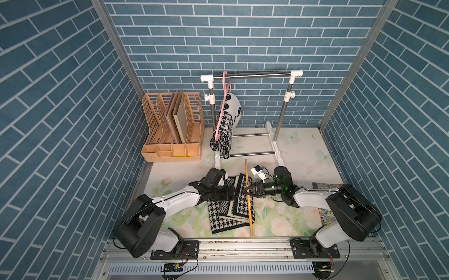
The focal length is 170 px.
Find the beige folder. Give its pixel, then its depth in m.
(180, 119), 0.898 m
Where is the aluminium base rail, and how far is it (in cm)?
(369, 260), 74.1 cm
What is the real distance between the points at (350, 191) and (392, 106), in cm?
49.2
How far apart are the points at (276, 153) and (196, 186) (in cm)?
57.6
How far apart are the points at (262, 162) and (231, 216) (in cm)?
38.4
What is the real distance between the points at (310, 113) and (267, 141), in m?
0.36
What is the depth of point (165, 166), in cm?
103.7
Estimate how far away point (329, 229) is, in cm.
57.1
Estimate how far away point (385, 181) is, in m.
0.75
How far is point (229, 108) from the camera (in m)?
0.87
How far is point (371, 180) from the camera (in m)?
0.83
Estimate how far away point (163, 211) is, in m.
0.46
